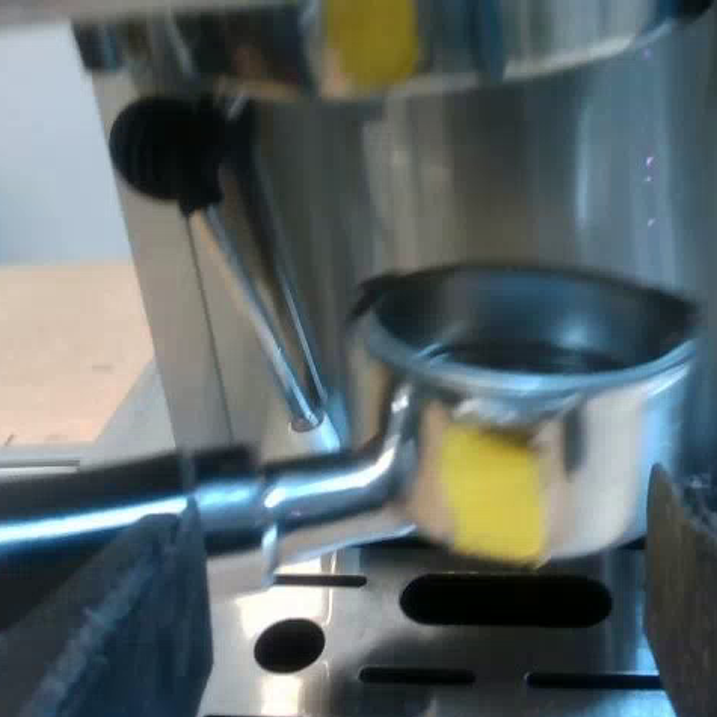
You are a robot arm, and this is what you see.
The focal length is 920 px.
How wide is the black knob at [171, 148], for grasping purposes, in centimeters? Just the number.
2.8
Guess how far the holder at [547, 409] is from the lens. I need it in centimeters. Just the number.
14.2
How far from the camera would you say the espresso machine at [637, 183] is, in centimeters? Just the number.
23.6
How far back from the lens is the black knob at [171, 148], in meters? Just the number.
0.226
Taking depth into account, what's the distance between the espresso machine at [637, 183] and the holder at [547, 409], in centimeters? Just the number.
11.5
